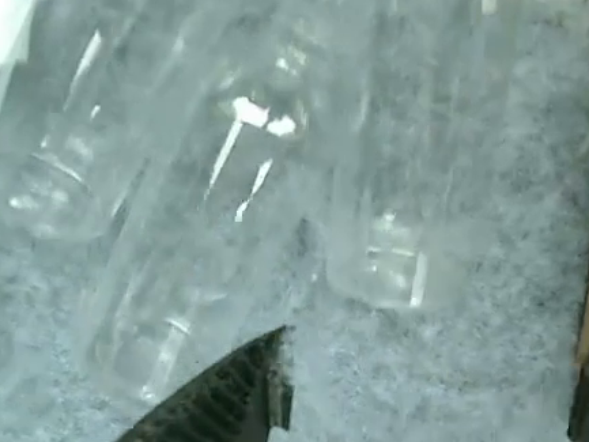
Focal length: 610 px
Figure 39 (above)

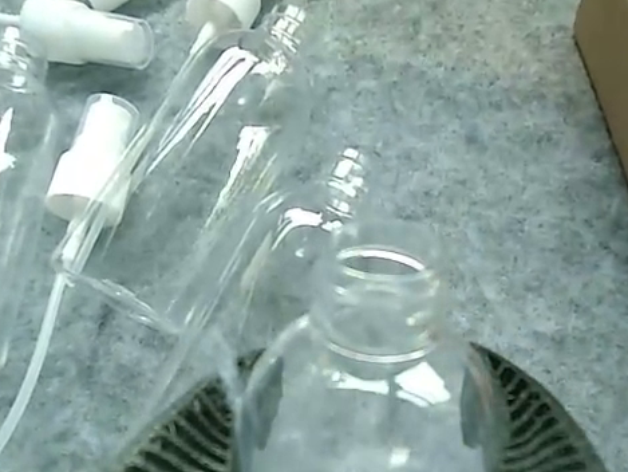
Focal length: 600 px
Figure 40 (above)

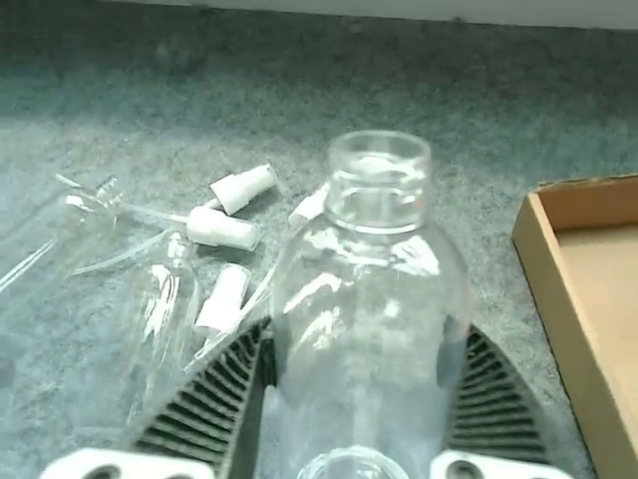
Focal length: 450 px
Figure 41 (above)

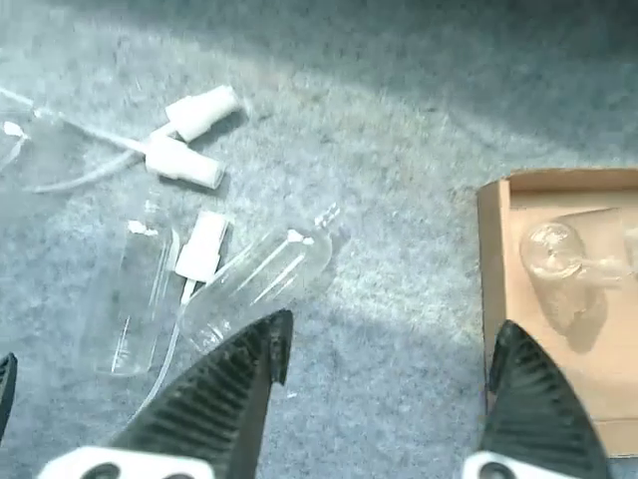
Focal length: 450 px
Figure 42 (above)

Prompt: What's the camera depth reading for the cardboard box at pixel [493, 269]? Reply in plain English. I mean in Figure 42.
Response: I'd estimate 259 mm.

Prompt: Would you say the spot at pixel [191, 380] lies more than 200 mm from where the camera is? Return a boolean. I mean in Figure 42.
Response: False

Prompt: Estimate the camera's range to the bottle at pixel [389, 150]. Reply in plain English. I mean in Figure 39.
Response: Maybe 182 mm.

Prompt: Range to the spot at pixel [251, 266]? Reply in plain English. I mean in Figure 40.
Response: 196 mm, roughly.

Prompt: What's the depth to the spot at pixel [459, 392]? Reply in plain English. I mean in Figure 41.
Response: Maybe 97 mm.

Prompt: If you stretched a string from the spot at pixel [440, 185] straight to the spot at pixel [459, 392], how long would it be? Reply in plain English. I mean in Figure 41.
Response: It comes to 226 mm.

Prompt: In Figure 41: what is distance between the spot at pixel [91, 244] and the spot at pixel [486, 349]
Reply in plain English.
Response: My estimate is 279 mm.

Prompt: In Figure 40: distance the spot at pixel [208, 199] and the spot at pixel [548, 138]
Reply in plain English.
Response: Approximately 119 mm.

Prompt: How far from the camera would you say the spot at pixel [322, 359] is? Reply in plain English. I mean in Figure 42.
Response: Around 279 mm.

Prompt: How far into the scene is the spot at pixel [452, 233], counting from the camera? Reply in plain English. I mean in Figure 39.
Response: I'd say 188 mm.

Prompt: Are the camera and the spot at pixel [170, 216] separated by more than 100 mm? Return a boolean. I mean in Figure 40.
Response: True

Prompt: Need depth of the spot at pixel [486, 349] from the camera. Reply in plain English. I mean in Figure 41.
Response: The depth is 106 mm.

